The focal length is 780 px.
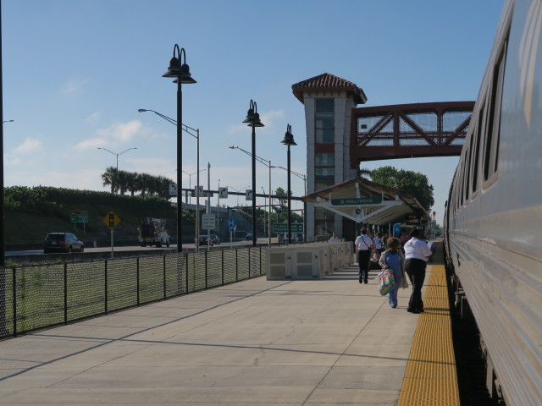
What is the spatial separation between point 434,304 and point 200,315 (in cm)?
477

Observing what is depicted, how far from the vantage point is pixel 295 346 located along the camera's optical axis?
11.2m

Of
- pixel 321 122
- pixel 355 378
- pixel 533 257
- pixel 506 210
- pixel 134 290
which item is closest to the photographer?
pixel 533 257

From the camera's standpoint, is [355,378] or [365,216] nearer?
[355,378]

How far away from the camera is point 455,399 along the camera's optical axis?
693 cm

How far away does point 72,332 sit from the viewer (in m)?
13.5

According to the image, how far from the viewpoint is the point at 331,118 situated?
2576 inches

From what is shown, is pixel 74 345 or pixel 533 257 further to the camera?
pixel 74 345

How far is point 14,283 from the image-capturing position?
12523 mm

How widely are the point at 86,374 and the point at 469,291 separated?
4.60 meters

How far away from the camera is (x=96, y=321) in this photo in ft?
49.6

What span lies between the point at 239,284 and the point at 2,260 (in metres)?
11.4

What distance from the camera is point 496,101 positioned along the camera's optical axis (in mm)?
5820

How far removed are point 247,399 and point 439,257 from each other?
3935cm

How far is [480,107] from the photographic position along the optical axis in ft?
25.5

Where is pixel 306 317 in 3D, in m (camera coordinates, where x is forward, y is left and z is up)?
(14.84, -0.67, -2.19)

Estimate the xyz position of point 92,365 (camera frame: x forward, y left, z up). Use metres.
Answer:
(9.95, 2.28, -2.08)

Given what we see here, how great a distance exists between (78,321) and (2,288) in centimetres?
244

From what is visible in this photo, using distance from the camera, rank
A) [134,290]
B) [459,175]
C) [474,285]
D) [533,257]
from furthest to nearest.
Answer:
[134,290], [459,175], [474,285], [533,257]

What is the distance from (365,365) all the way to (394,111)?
60.2 m

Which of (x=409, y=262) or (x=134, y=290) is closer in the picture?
(x=409, y=262)

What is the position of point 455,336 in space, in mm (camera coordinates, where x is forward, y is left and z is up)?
(15352, -3634, -2631)

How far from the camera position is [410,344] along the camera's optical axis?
1109cm
